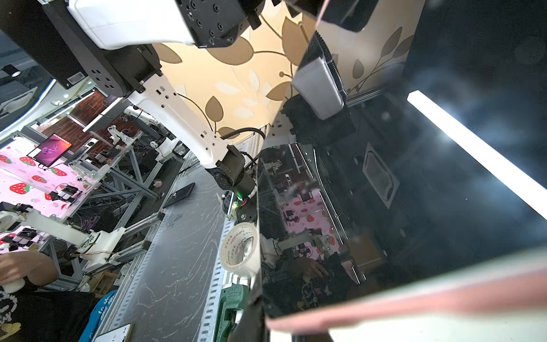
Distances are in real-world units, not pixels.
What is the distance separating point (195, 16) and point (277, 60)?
47.3 centimetres

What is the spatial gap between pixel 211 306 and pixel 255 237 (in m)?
0.158

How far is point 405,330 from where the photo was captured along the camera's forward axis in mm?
220

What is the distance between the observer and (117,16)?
9.02 inches

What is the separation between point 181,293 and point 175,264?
106mm

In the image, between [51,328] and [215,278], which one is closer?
[215,278]

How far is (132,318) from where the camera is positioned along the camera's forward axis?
0.503m

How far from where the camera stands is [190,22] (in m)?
0.202

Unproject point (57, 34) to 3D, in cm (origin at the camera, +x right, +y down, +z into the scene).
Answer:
(-30.9, -17.1, 26.6)

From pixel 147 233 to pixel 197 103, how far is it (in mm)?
524

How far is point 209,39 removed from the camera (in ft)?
0.686

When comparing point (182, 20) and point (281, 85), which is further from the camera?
point (281, 85)

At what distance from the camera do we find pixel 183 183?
34.58 inches

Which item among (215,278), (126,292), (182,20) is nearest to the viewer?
(182,20)

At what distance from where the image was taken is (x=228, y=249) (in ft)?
1.364

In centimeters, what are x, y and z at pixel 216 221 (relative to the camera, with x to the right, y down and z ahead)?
(-18.7, 15.0, 55.9)

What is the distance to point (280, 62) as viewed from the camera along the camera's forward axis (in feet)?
2.069

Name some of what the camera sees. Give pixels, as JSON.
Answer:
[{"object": "screen", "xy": [415, 193]}]
